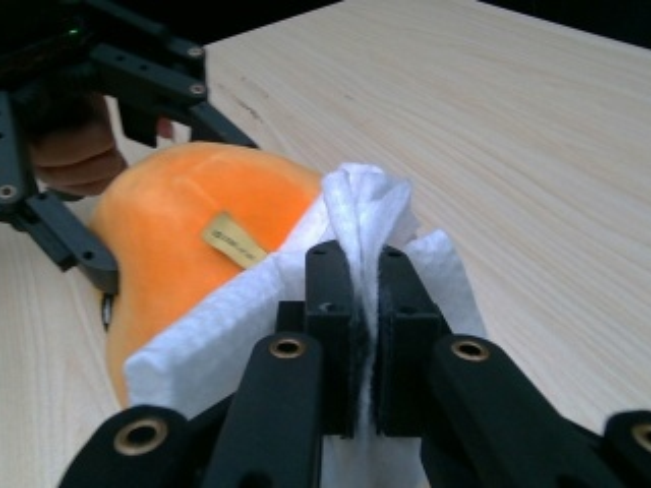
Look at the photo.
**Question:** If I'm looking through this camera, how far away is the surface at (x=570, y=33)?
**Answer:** In camera coordinates, the surface at (x=570, y=33) has a depth of 18.0 in.

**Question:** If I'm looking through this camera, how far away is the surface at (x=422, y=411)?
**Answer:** In camera coordinates, the surface at (x=422, y=411) has a depth of 3.0 in.

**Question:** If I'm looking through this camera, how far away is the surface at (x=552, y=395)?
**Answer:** In camera coordinates, the surface at (x=552, y=395) has a depth of 7.7 in.

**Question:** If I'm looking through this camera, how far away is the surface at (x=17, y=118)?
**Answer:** In camera coordinates, the surface at (x=17, y=118) has a depth of 6.3 in.

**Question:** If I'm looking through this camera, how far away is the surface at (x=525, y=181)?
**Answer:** In camera coordinates, the surface at (x=525, y=181) has a depth of 11.8 in.

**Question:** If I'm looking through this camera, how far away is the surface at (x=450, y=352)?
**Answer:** In camera coordinates, the surface at (x=450, y=352) has a depth of 2.6 in.

